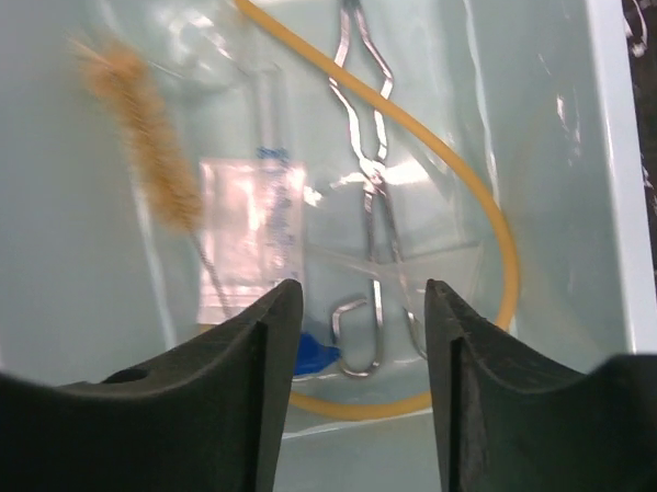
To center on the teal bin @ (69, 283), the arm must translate left.
